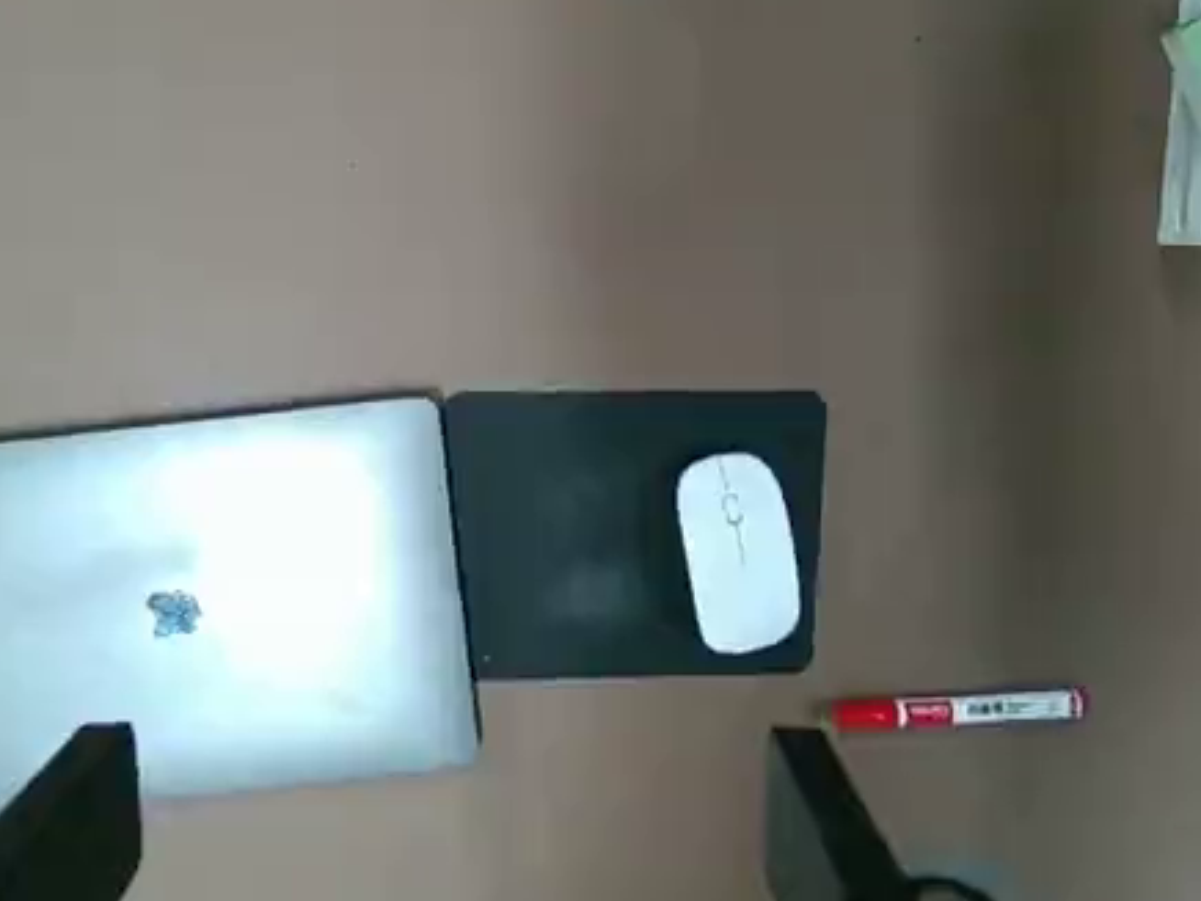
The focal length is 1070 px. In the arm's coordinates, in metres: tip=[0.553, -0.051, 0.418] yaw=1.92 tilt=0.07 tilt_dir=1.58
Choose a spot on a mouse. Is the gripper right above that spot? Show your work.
Mouse: at (736, 530)
Where the gripper would land: (465, 373)
Gap right in the image ≈ 0.143 m
Gap up in the image ≈ -0.082 m
Image right, in the arm's axes = (cos(yaw), sin(yaw)) = (cos(1.92), sin(1.92)) = (-0.342, 0.940)
Image up, in the arm's axes = (-sin(yaw), cos(yaw)) = (-0.940, -0.342)
Move = gap right × image right + gap up × image up = 0.143 × (-0.342, 0.940) + (-0.082) × (-0.940, -0.342) = (0.028, 0.162) m
New position = tip + move = (0.553, -0.051) + (0.028, 0.162) = (0.581, 0.111) m
Distance to move = √(0.028² + 0.162²) = 0.164 m
Lined up (within 0.02 m)? 0.164 ≥ 0.02, so no
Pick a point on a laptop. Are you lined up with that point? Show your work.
Laptop: at (232, 585)
Where the gripper would land: (465, 373)
Gap right in the image ≈ -0.126 m
Gap up in the image ≈ -0.113 m
Image right, in the arm's axes = (cos(yaw), sin(yaw)) = (cos(1.92), sin(1.92)) = (-0.342, 0.940)
Image up, in the arm's axes = (-sin(yaw), cos(yaw)) = (-0.940, -0.342)
Move = gap right × image right + gap up × image up = -0.126 × (-0.342, 0.940) + (-0.113) × (-0.940, -0.342) = (0.149, -0.080) m
New position = tip + move = (0.553, -0.051) + (0.149, -0.080) = (0.702, -0.131) m
Distance to move = √(0.149² + (-0.080)²) = 0.169 m
Lined up (within 0.02 m)? 0.169 ≥ 0.02, so no
